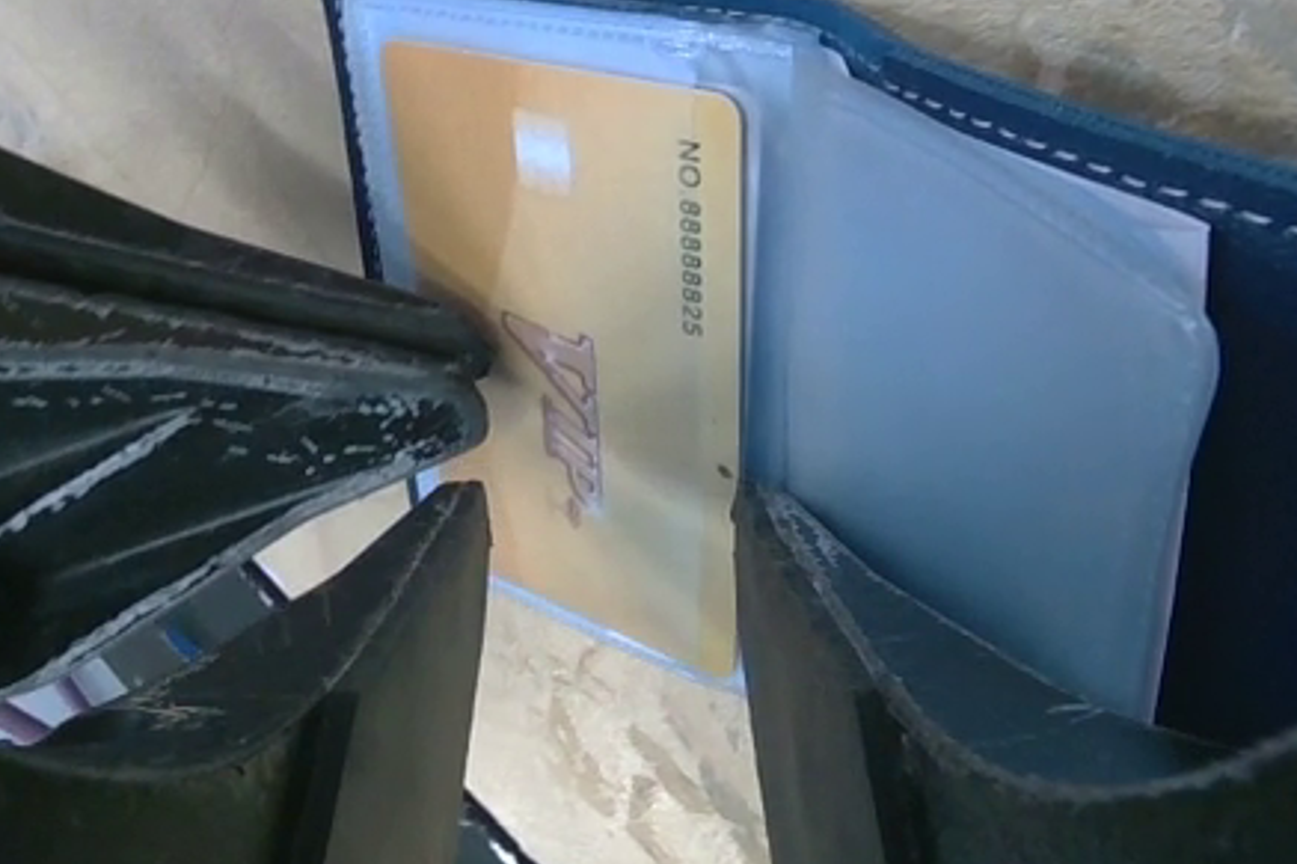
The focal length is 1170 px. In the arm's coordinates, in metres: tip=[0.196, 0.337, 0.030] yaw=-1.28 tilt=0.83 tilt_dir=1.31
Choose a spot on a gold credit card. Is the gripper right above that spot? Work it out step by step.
Gold credit card: at (571, 200)
Where the gripper would land: (660, 475)
Offset right in the image ≈ -0.011 m
Offset up in the image ≈ 0.038 m
Image right, in the arm's axes = (cos(yaw), sin(yaw)) = (cos(-1.28), sin(-1.28)) = (0.287, -0.958)
Image up, in the arm's axes = (-sin(yaw), cos(yaw)) = (0.958, 0.287)
Move = offset right * image right + offset up * image up = -0.011 * (0.287, -0.958) + 0.038 * (0.958, 0.287) = (0.033, 0.021) m
Goal = tip + move = (0.196, 0.337) + (0.033, 0.021) = (0.229, 0.358) m
Length of the move = sqrt(0.033^2 + 0.021^2) = 0.039 m
Lined up (within 0.02 m)? 0.039 >= 0.02, so no
